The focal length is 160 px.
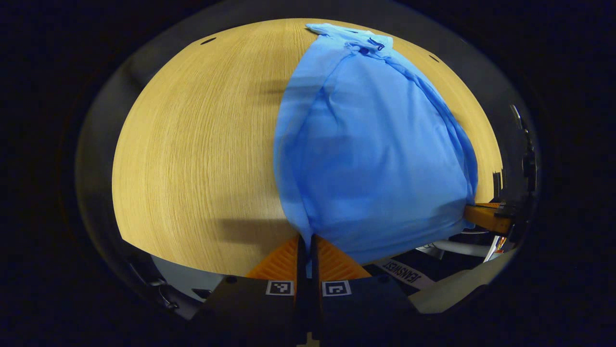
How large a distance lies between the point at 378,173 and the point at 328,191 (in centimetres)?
6.2

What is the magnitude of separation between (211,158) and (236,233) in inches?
3.81

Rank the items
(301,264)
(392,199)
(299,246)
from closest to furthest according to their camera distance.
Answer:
(301,264) < (299,246) < (392,199)

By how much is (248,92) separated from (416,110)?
252 mm

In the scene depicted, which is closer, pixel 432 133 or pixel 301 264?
pixel 301 264

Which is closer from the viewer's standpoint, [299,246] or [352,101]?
[299,246]

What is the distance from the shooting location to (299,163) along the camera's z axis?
15.4 cm

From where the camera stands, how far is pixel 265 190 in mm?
148

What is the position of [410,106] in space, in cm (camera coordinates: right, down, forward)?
(16.3, -12.7, 18.0)

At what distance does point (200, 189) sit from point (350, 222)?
167mm

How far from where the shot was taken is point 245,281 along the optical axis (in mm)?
62

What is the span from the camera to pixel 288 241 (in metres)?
0.129

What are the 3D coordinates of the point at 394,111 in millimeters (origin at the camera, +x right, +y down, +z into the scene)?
(122, -106, 174)

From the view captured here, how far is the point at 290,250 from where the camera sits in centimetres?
11.3

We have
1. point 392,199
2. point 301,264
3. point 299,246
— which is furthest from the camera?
point 392,199

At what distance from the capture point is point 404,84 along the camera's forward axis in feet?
0.621

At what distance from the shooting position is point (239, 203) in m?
0.143

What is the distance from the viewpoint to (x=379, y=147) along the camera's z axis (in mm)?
163

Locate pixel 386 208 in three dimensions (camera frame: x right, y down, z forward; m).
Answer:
(0.088, 0.039, 0.153)

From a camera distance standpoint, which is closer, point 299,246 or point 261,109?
point 299,246

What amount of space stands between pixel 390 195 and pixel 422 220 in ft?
0.226

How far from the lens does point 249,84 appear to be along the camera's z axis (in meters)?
0.162
